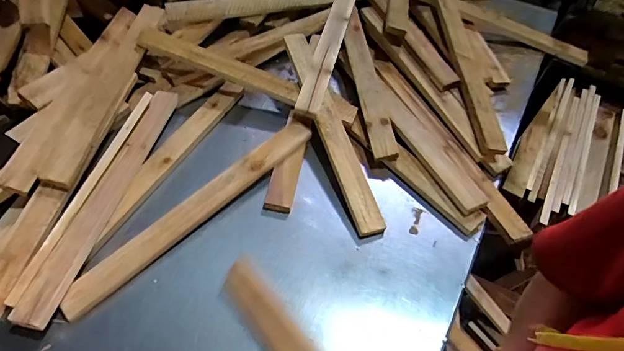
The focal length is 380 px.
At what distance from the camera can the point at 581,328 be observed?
11.30 inches

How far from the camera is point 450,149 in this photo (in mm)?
786

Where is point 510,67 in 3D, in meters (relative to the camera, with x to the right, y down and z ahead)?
(0.535, -0.290, 1.037)

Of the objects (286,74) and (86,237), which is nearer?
(86,237)

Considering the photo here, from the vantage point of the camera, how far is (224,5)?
102.2 centimetres

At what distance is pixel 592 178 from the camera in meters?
1.077

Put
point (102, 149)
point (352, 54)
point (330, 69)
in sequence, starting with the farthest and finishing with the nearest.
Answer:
1. point (352, 54)
2. point (330, 69)
3. point (102, 149)

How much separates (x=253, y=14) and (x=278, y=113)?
0.329 meters

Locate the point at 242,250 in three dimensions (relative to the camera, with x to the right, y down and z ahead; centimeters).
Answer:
(-12.0, 13.0, 66.3)

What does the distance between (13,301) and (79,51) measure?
0.571 metres

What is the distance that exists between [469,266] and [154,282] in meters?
0.528

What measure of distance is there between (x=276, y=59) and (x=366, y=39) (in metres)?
0.240

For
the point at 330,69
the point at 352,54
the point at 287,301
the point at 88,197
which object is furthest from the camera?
the point at 352,54

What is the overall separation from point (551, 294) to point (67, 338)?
0.642 meters

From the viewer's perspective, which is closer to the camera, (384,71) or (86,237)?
(86,237)

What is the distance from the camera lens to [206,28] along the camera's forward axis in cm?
102.5

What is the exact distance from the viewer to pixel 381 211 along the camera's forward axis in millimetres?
731

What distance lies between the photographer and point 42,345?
56.2 centimetres

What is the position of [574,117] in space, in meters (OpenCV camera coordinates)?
(0.814, -0.180, 1.193)

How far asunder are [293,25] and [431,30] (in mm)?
378

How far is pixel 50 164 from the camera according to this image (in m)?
0.692

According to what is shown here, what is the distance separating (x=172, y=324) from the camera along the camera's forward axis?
0.590 meters

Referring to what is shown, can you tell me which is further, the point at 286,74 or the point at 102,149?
the point at 286,74
